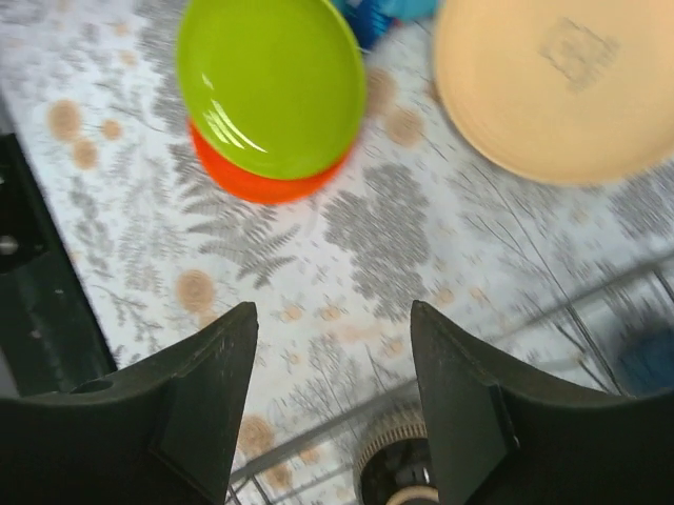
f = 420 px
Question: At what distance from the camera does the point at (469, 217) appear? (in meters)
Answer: Around 0.330 meters.

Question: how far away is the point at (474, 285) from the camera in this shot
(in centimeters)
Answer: Its depth is about 33.4 centimeters.

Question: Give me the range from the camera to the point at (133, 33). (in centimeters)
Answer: Somewhere near 37.9 centimeters.

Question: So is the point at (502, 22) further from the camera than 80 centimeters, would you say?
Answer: no

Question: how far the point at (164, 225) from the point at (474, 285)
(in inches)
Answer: I'd say 11.2 inches.

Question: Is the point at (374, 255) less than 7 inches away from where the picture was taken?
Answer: no

